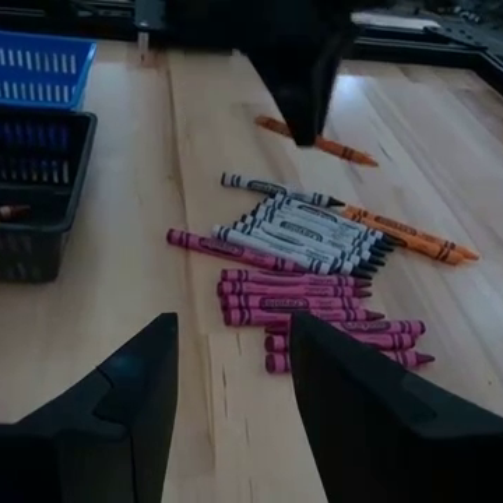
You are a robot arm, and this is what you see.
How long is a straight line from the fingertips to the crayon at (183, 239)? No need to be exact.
Something like 0.18 m.

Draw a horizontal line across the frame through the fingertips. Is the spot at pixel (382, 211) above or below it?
The spot at pixel (382, 211) appears above the fingertips in the frame.

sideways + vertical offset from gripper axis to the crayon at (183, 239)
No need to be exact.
It's 0.02 m to the left and 0.04 m down.

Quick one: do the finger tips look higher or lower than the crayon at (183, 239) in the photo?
In the photo, the finger tips appear lower than the crayon at (183, 239).

